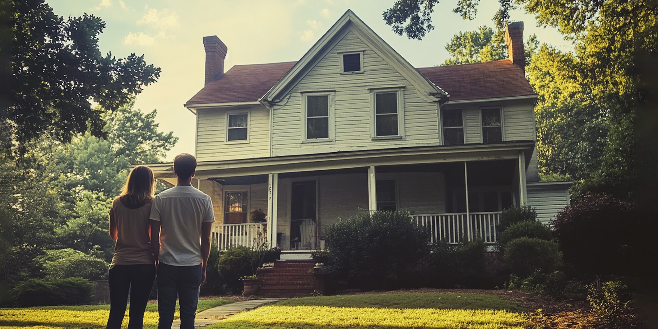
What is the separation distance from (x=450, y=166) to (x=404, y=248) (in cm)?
543

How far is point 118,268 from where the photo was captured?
4.95 meters

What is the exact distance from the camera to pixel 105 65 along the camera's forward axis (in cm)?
1487

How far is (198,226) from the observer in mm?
5074

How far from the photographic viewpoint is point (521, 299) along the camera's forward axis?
10.9 m

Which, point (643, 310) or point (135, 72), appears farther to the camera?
point (135, 72)

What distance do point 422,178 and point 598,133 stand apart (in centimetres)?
1740

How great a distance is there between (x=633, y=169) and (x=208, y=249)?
17.4 meters

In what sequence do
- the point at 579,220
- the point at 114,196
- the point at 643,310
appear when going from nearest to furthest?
1. the point at 643,310
2. the point at 579,220
3. the point at 114,196

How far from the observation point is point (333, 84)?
68.3ft

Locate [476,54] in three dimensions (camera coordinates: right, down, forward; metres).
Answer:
(12.13, -9.05, 46.88)

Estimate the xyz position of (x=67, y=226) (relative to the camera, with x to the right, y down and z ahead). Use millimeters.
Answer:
(-14806, 3501, 32219)

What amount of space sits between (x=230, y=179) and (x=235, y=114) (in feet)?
8.70

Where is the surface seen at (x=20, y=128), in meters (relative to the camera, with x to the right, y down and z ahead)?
(-8.14, -0.96, 15.03)

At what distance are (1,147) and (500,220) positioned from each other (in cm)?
1547

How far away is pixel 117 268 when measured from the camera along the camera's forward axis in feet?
16.3

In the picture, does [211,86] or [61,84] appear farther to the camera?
[211,86]

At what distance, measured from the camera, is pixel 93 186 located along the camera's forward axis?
42938 millimetres

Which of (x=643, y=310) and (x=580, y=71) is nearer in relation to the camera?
(x=643, y=310)

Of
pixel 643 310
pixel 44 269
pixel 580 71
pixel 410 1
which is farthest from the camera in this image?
pixel 44 269

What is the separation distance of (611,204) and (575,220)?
2.09ft

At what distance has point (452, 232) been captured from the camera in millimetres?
19312

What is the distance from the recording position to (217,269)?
52.3 feet
